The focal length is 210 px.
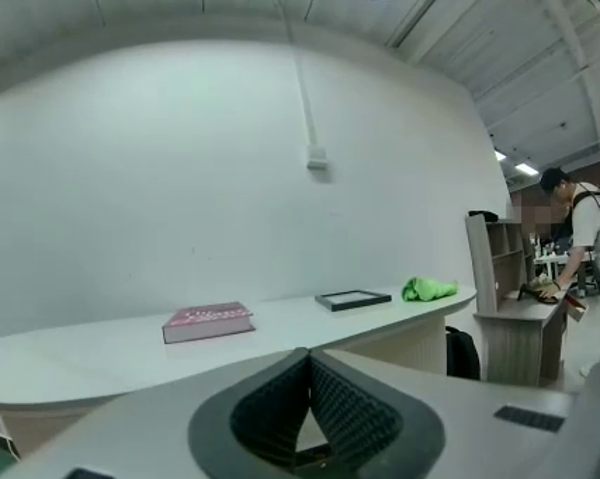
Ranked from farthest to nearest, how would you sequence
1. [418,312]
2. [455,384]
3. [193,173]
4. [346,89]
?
1. [346,89]
2. [193,173]
3. [418,312]
4. [455,384]

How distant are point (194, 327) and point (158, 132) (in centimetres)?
86.8

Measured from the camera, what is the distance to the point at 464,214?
115.2 centimetres

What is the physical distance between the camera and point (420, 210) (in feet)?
3.403

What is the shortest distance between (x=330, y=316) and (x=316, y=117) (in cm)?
96.3

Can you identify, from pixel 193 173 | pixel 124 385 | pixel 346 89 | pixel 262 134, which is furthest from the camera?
pixel 346 89

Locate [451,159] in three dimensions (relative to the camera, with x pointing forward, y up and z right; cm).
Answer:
(123.7, 56.3, 104.6)

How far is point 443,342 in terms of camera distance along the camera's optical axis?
41.2 cm

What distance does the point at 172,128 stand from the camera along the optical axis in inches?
30.77

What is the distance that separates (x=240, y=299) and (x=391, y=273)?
651 mm

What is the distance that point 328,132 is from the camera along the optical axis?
976 millimetres

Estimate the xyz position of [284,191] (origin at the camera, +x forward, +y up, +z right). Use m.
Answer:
(0.849, 0.195, -0.063)

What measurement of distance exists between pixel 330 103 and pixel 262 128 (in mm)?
435

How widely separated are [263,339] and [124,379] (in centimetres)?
19.6

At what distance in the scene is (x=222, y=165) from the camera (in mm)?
806

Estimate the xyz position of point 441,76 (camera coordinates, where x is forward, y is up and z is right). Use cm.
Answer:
(156.7, 162.9, 139.3)

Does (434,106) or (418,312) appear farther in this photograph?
(434,106)

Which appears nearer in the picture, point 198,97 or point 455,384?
point 455,384

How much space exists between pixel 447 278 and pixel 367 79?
4.365ft

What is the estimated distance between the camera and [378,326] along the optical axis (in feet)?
0.964

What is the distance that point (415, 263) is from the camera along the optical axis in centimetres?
95.5

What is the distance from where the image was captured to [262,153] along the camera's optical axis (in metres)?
0.860
